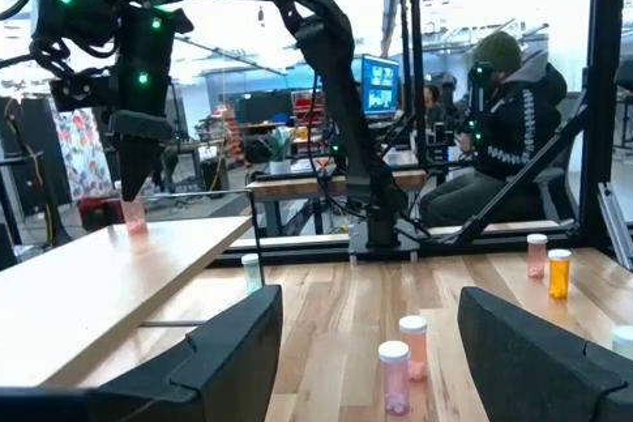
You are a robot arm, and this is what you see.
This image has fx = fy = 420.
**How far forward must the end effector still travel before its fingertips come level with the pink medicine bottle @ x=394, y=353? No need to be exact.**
approx. 21 cm

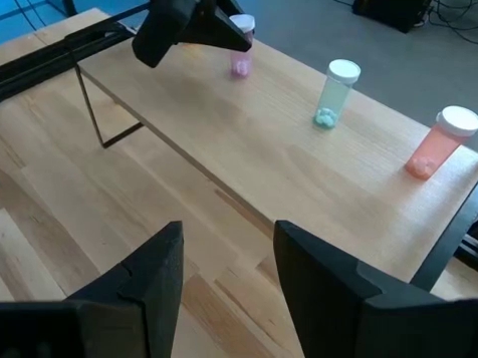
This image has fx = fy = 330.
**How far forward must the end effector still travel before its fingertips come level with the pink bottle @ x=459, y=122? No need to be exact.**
approx. 14 cm

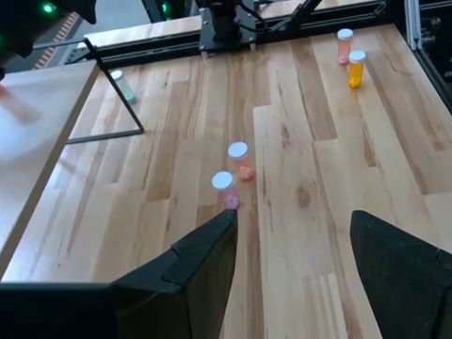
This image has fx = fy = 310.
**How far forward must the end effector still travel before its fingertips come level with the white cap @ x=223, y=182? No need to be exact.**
approx. 26 cm

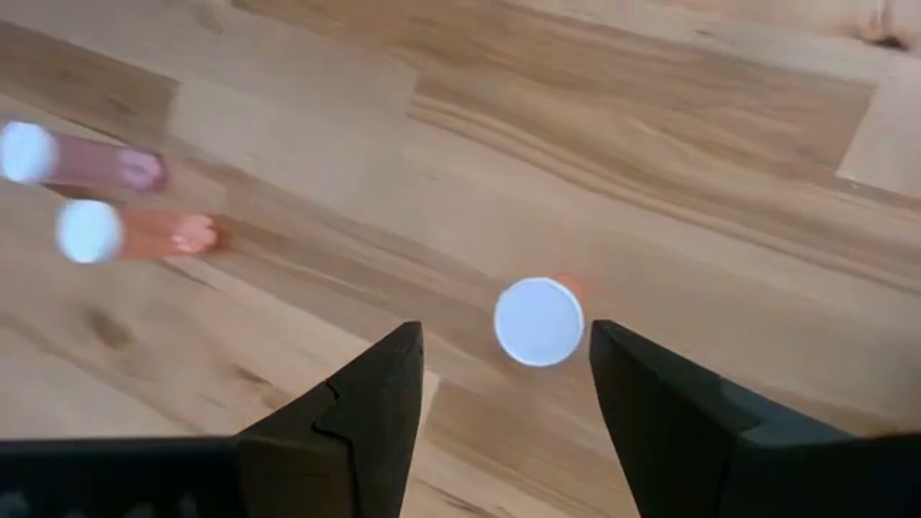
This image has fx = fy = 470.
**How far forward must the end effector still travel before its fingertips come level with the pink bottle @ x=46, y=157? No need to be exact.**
approx. 11 cm

